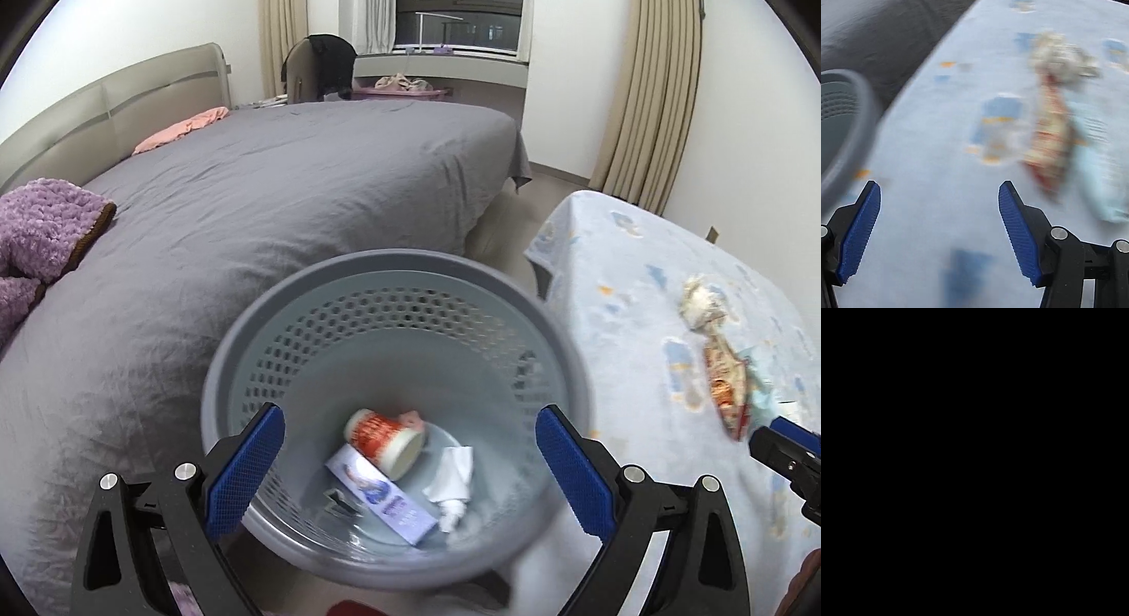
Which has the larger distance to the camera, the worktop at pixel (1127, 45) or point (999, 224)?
the worktop at pixel (1127, 45)
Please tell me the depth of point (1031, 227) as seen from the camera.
roughly 3.2 in
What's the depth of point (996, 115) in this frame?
roughly 9.3 in
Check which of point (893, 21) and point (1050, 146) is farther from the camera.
point (893, 21)
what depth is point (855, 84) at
roughly 10.5 in
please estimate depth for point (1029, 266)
roughly 2.9 in
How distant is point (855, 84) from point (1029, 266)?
roughly 11.4 in
